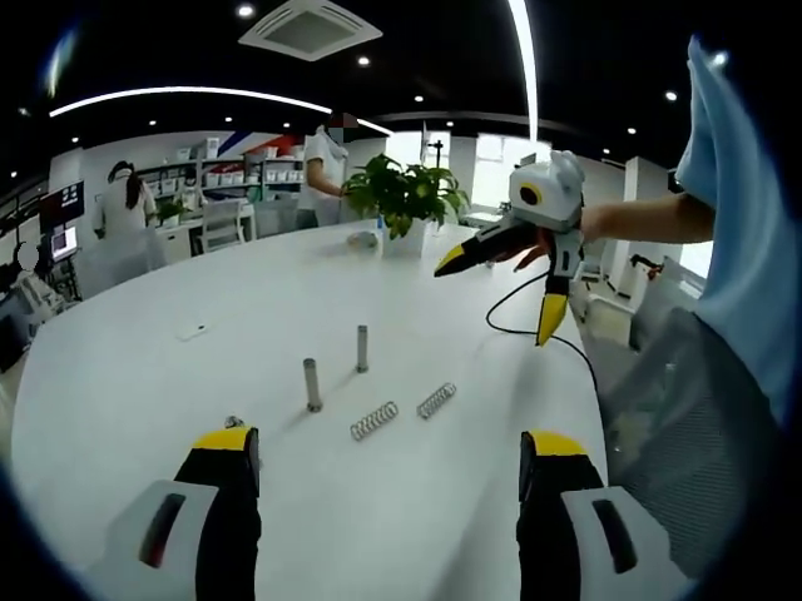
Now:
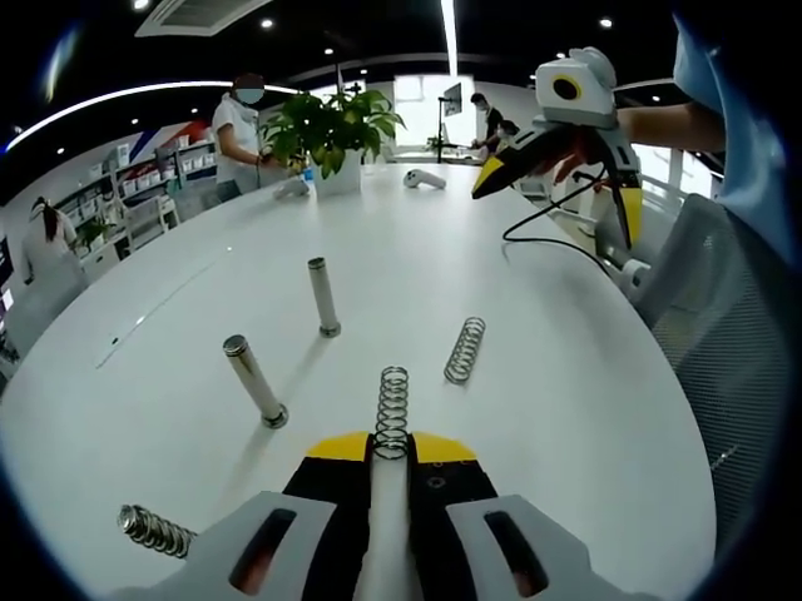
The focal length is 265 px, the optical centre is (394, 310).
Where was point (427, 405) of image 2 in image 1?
[401, 424]
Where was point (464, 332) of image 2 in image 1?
[440, 390]
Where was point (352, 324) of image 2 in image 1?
[377, 369]
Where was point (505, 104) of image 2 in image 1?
hidden
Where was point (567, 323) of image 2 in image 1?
[524, 402]
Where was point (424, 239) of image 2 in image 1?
[451, 317]
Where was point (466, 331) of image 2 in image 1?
[441, 390]
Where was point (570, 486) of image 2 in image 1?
[465, 496]
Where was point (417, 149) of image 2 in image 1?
[490, 211]
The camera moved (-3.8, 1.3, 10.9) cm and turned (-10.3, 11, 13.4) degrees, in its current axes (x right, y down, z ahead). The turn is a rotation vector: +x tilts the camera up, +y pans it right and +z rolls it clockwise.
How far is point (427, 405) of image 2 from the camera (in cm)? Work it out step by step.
Match in image 1: (401, 424)
Lens distortion: small
With the camera's turn undone = (401, 424) rotated by (10.3, -11, -13.4) degrees = (371, 373)
Parallax in x = 371 − 427 = -56 px
Pixels from centre = 371 − 394 = -23 px
Depth = (focal length × move right − pixels from centre × move ahead) / parallax = (265 × (-3.8) − (-23) × 10.9) / (-56) = (-1007 − (-250.7)) / (-56) = -756.3 / (-56) = 13.5 cm
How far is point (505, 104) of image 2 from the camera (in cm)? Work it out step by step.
Match in image 1: hidden, so can't triangulate
Estimated depth ≈ 349.8 cm
